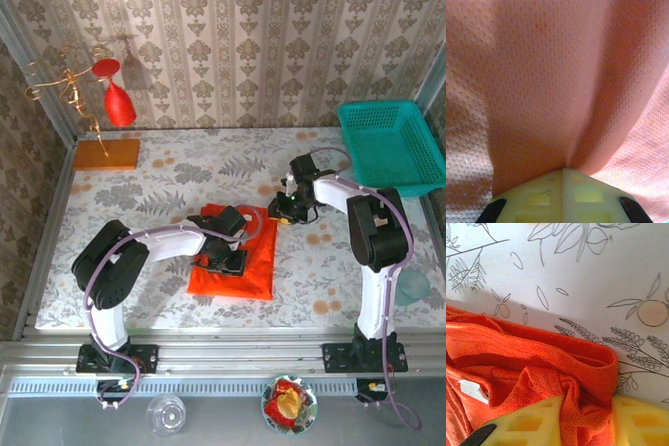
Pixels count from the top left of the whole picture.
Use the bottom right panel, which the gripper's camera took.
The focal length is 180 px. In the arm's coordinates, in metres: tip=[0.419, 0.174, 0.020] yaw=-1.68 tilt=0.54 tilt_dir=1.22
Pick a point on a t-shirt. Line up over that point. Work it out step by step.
T-shirt: at (588, 408)
Spot straight below the gripper: (587, 403)
Gap right in the image ~ 0.005 m
Gap up in the image ~ 0.004 m
Image right, in the arm's axes = (cos(yaw), sin(yaw)) = (cos(-1.68), sin(-1.68)) = (-0.109, -0.994)
Image up, in the arm's axes = (-sin(yaw), cos(yaw)) = (0.994, -0.109)
Move = gap right * image right + gap up * image up = 0.005 * (-0.109, -0.994) + 0.004 * (0.994, -0.109) = (0.003, -0.005) m
Target = tip + move = (0.419, 0.174) + (0.003, -0.005) = (0.422, 0.169) m
Distance to move = sqrt(0.003**2 + (-0.005)**2) = 0.006 m
Lined up before the move (within 0.02 m)? 0.006 < 0.02, so yes
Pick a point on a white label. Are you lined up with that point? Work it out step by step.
White label: at (474, 390)
Spot straight below the gripper: (587, 403)
Gap right in the image ~ -0.069 m
Gap up in the image ~ -0.005 m (as if seen from straight overhead; perspective puts the point's pixel above the landing spot)
Image right, in the arm's axes = (cos(yaw), sin(yaw)) = (cos(-1.68), sin(-1.68)) = (-0.109, -0.994)
Image up, in the arm's axes = (-sin(yaw), cos(yaw)) = (0.994, -0.109)
Move = gap right * image right + gap up * image up = -0.069 * (-0.109, -0.994) + (-0.005) * (0.994, -0.109) = (0.003, 0.069) m
Target = tip + move = (0.419, 0.174) + (0.003, 0.069) = (0.422, 0.243) m
Distance to move = sqrt(0.003**2 + 0.069**2) = 0.069 m
Lined up (within 0.02 m)? 0.069 >= 0.02, so no
